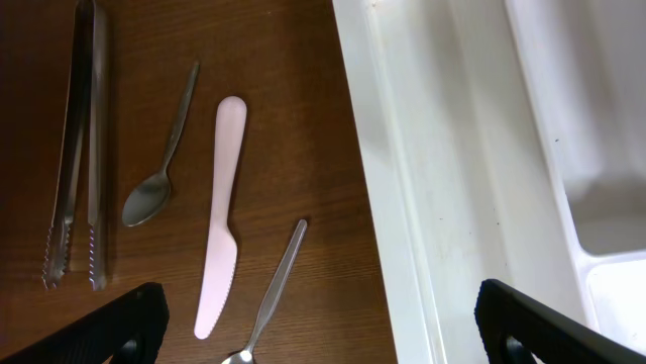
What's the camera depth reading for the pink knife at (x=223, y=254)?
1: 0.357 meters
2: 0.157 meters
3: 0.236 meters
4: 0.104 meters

3: 0.236 meters

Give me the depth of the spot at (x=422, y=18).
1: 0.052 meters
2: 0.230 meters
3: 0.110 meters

2: 0.230 meters

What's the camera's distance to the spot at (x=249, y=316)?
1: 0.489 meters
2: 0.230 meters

2: 0.230 meters

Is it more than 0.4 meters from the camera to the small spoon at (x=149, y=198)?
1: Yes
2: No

2: No

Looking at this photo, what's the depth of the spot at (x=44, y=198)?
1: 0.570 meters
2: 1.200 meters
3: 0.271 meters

3: 0.271 meters

